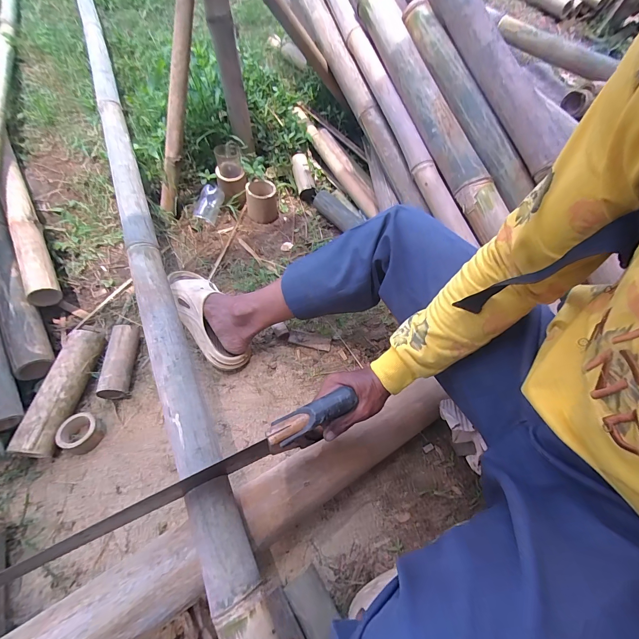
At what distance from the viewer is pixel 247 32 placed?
1275 millimetres

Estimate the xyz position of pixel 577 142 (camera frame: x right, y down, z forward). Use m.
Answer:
(0.211, -0.145, 0.247)

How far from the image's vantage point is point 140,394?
669mm

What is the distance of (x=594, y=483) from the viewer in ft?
0.917

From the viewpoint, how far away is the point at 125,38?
1.269 meters

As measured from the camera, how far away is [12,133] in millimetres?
946

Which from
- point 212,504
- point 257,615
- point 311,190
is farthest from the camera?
point 311,190

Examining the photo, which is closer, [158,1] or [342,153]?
[342,153]

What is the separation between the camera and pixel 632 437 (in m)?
0.208

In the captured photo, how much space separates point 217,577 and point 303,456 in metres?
0.185

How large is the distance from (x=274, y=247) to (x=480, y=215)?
525 mm

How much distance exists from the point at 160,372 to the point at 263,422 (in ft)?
0.743

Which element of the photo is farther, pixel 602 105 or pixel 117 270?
pixel 117 270

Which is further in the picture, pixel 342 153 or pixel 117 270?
pixel 342 153

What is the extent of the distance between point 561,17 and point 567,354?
201.1cm

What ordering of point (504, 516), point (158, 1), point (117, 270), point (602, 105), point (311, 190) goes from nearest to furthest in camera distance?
point (602, 105) → point (504, 516) → point (117, 270) → point (311, 190) → point (158, 1)

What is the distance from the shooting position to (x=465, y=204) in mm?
680

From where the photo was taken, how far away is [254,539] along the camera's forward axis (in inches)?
17.38

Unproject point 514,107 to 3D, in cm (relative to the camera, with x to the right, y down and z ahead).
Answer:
(40.1, -43.7, 62.6)

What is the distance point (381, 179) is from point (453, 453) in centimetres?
68.8

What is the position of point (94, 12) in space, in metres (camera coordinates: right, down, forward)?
(-0.848, -1.161, 1.211)

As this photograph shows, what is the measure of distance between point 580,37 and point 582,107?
77.1 centimetres

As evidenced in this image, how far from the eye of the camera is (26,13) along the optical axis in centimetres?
130.5
